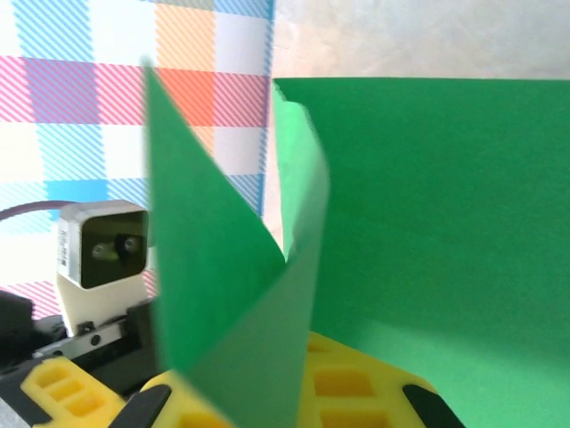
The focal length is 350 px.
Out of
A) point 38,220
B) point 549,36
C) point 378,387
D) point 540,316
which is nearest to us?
point 378,387

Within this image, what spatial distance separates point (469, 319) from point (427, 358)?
0.079ft

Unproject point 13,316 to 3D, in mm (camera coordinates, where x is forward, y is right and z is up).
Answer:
(212, -164, -62)

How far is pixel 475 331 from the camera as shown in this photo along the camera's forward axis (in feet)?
0.474

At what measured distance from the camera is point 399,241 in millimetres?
151

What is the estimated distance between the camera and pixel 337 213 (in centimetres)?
15.7

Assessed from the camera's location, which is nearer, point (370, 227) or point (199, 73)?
point (370, 227)

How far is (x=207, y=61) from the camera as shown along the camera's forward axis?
1.834 ft

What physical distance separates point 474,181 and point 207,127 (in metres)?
0.514

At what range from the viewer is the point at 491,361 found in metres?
0.144

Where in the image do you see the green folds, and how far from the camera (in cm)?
(446,195), 14.8 cm

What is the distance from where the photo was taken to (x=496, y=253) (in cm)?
14.3

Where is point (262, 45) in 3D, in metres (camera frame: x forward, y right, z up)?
(0.580, -0.031, 0.282)

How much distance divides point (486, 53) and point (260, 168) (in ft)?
1.567

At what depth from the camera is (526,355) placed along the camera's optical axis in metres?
0.141

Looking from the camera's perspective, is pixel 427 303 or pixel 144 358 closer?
pixel 427 303

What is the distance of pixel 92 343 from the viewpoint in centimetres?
19.3

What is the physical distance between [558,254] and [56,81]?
596 millimetres
